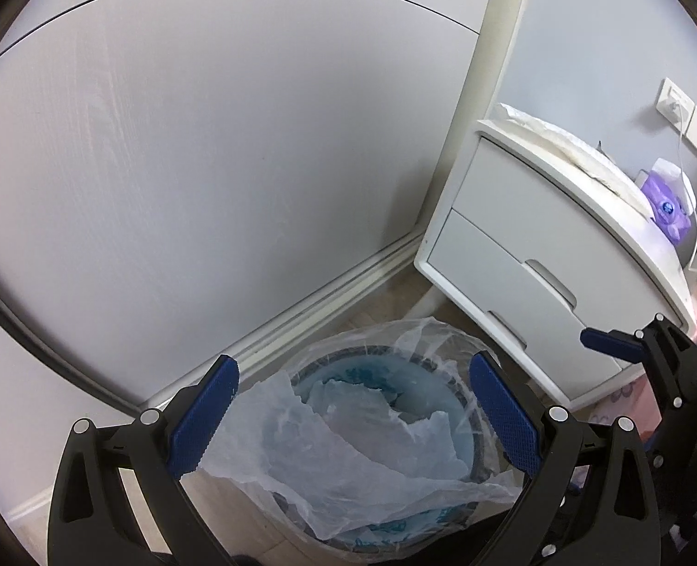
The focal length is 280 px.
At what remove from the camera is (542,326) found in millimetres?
324

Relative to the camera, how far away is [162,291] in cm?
28.2

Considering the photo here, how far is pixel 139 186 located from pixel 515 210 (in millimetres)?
394

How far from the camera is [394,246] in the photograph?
71.2 centimetres

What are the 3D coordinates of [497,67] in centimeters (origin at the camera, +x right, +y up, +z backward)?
(30.8, 44.7, -40.1)

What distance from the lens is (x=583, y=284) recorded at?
0.833 feet

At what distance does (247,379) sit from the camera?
1.581 feet

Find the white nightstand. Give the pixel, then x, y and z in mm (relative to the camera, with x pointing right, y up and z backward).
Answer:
(531, 263), at (229, 24, -304)

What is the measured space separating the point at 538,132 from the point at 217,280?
43.3 cm

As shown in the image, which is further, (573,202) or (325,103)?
(325,103)

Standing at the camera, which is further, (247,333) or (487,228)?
(247,333)

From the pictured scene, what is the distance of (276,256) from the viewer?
0.406 meters

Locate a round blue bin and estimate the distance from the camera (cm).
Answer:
(466,442), 26.6 cm

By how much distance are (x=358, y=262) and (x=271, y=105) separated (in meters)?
0.421

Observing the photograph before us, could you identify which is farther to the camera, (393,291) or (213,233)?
(393,291)

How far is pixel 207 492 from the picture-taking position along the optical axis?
1.320 feet

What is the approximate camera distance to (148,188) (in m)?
0.198

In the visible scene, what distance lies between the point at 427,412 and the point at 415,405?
1.9 cm

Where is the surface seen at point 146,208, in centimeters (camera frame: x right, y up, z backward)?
(-18.7, 6.8, -20.9)
